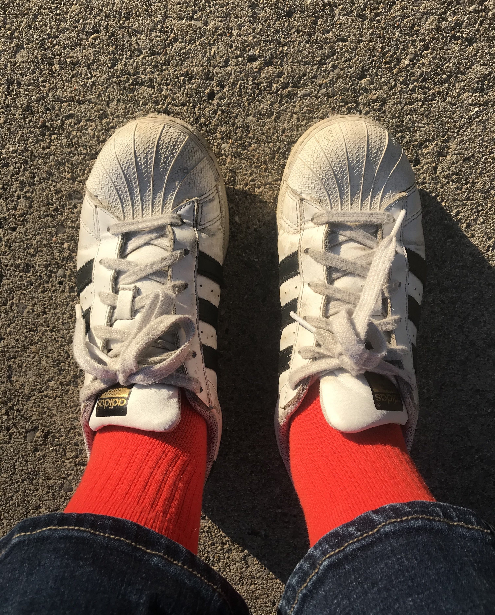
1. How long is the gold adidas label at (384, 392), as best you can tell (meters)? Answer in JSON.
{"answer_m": 0.032}
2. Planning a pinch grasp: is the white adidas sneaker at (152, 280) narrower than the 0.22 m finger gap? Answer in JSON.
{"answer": true}
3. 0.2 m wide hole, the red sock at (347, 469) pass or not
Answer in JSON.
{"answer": true}
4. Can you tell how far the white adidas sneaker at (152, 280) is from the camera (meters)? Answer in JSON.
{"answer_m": 0.375}
